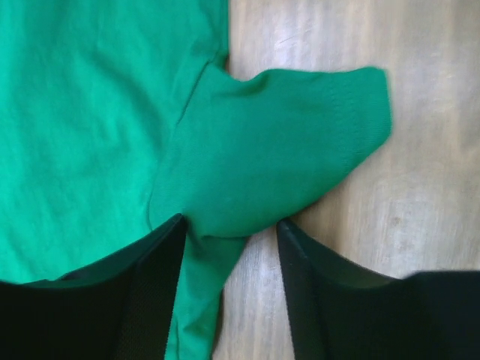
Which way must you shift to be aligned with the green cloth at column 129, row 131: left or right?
Left.

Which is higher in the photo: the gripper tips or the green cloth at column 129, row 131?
The green cloth at column 129, row 131.

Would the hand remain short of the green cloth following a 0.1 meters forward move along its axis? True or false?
False.

